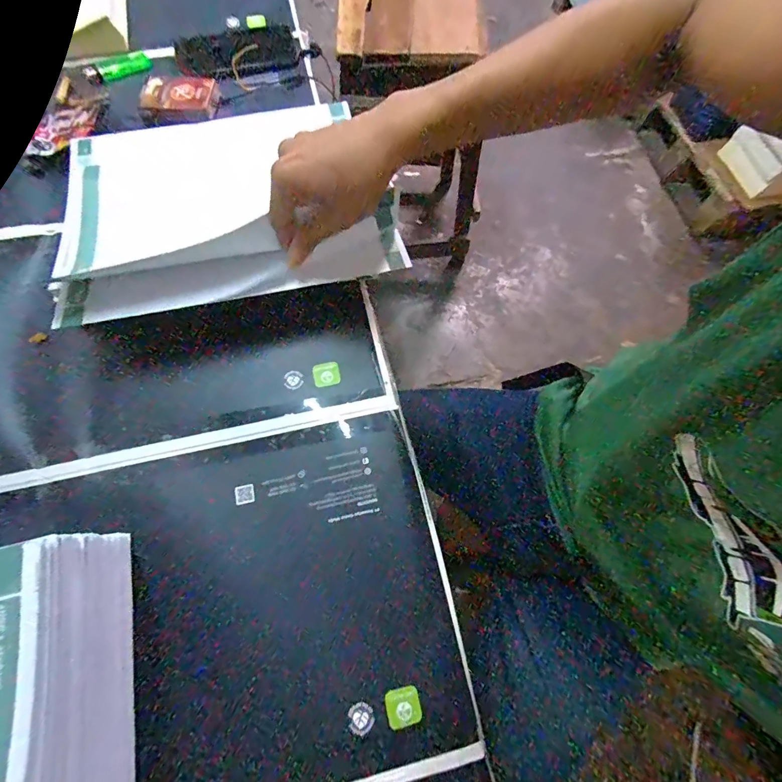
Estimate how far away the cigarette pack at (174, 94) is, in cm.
50.2
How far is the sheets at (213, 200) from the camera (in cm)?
42.1
